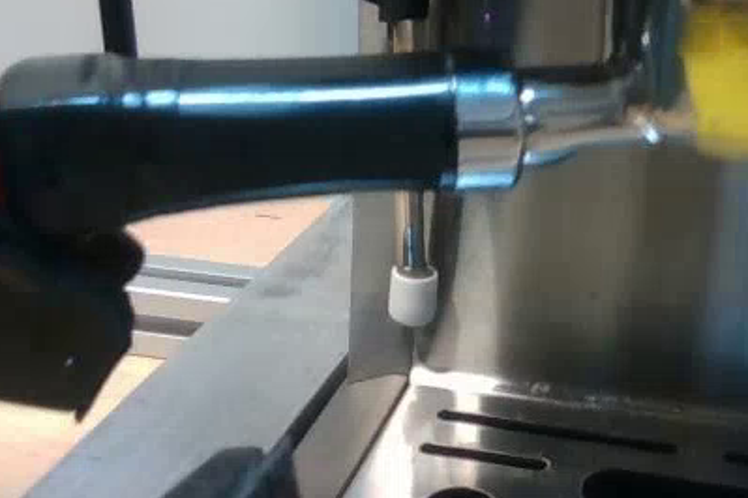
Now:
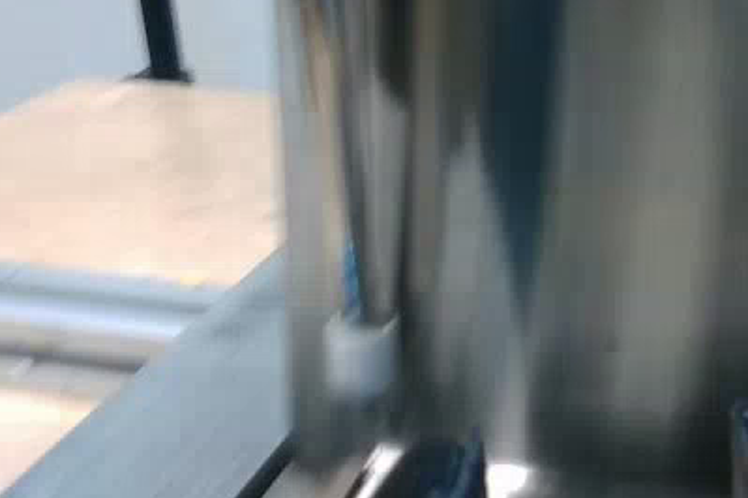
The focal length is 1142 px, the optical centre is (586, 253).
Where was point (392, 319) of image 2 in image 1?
[434, 273]
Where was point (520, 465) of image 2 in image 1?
[519, 381]
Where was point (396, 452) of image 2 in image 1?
[427, 372]
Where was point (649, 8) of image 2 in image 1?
hidden
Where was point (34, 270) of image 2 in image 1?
hidden
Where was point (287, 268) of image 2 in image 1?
[353, 235]
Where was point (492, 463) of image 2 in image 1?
[499, 380]
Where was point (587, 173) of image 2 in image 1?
[580, 170]
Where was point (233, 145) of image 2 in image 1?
hidden
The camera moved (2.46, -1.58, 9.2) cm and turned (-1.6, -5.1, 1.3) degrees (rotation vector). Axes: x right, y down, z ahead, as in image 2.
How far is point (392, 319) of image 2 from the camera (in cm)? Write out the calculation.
Same point in image 1: (434, 273)
Lens distortion: small
Corrected for the turn = (434, 273) rotated by (1.6, 5.1, -1.3) degrees = (537, 243)
Shift in x = 537 − 392 = 145 px
Pixels from centre = 537 − 586 = -49 px
Depth = (focal length × move right − pixels from centre × move ahead) ÷ shift = (1142 × 2.46 − (-49) × 9.2) ÷ 145 = (2809.32 − (-450.8)) ÷ 145 = 3260.12 ÷ 145 = 22.5 cm
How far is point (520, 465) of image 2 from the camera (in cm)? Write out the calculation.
Same point in image 1: (519, 381)
Lens distortion: small
Corrected for the turn = (519, 381) rotated by (1.6, 5.1, -1.3) degrees = (623, 349)
Shift in y = 349 − 465 = -116 px
Pixels from centre = 349 − 253 = 96 px
Depth = (focal length × move down − pixels from centre × move ahead) ÷ shift = (1142 × (-1.58) − 96 × 9.2) ÷ (-116) = (-1804.36 − 883.2) ÷ (-116) = -2687.56 ÷ (-116) = 23.2 cm
